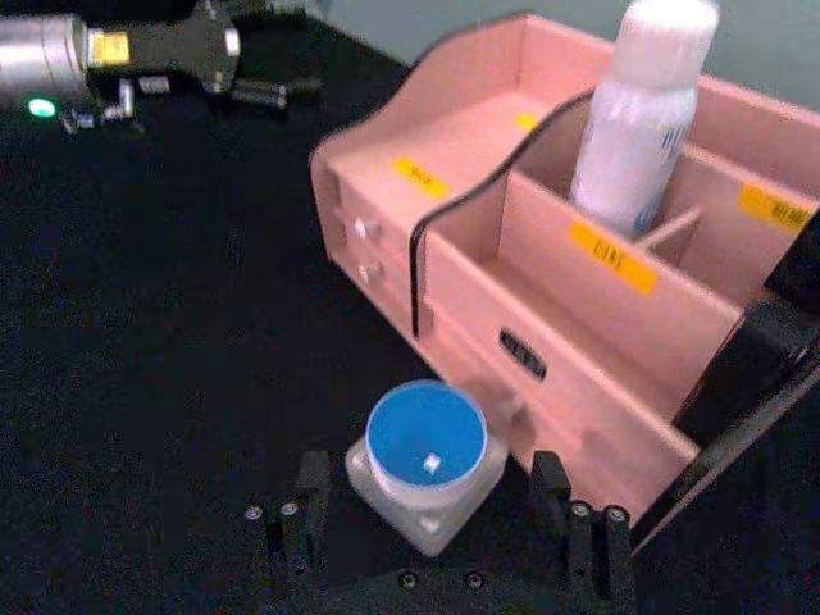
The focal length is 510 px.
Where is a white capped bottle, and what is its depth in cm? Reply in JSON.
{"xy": [636, 117], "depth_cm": 21.3}
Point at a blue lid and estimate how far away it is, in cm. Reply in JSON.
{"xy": [426, 459], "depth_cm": 21.6}
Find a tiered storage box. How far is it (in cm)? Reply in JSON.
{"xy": [477, 153], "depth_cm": 33.3}
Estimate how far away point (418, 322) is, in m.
0.312
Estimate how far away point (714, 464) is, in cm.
16.8
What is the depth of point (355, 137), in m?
0.337
